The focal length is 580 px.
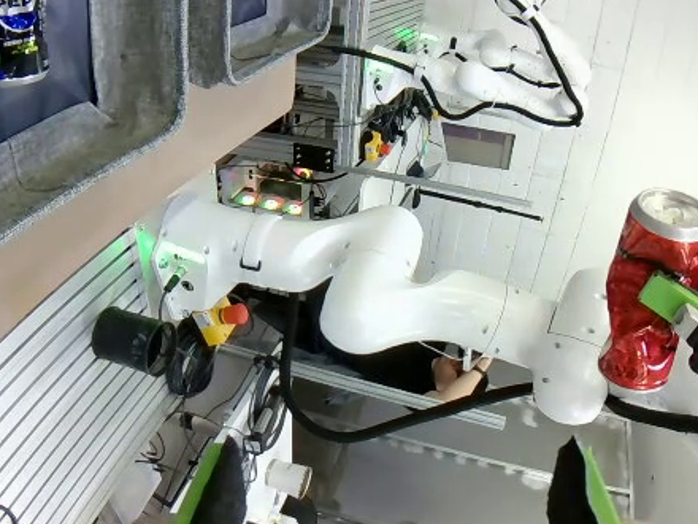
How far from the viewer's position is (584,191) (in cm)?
323.2

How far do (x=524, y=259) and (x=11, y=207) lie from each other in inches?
137.94

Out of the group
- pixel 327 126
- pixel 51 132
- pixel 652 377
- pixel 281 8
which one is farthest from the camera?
pixel 327 126

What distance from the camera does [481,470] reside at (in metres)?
3.114

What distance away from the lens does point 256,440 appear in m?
1.158

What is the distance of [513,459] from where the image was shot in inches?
124.46

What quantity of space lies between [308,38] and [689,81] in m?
2.807

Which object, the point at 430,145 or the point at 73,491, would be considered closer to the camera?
the point at 73,491

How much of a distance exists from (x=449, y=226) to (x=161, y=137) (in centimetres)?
328.7

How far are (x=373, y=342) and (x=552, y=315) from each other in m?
0.255

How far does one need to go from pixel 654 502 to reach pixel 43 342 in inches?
125.18

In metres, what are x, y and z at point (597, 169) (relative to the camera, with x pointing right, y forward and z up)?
(1.446, 3.142, 0.568)

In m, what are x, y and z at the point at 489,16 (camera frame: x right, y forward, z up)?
(0.740, 2.862, 1.336)

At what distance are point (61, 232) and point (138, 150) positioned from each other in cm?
11.8

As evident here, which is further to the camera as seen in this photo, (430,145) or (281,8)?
(430,145)

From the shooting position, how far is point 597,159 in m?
3.112

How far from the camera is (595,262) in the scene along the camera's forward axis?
135.26 inches

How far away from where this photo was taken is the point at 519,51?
2355 millimetres

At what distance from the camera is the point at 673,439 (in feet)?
8.998

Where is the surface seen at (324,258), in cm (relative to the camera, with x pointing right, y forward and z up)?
(-3.6, 84.8, 0.6)

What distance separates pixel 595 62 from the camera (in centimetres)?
285.9

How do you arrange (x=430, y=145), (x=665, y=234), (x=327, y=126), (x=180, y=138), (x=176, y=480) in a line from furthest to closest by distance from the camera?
1. (x=430, y=145)
2. (x=327, y=126)
3. (x=176, y=480)
4. (x=180, y=138)
5. (x=665, y=234)

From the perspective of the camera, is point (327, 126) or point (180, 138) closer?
point (180, 138)
